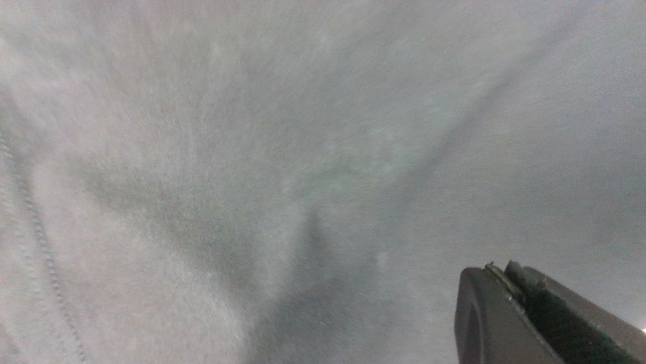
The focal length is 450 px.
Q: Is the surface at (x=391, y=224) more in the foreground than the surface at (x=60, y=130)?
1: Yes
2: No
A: 2
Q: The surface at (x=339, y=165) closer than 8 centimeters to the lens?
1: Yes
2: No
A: 2
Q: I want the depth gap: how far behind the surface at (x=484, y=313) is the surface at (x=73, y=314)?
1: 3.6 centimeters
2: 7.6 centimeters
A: 2
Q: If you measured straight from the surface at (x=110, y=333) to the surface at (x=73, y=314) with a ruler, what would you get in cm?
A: 1.5 centimeters
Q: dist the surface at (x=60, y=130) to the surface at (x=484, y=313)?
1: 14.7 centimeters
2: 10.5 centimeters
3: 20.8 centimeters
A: 1
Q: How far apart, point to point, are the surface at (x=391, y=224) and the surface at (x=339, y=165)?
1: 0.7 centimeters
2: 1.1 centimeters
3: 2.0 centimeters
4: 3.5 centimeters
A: 4
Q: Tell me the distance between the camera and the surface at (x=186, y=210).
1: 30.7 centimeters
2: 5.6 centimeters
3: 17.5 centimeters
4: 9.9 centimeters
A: 3
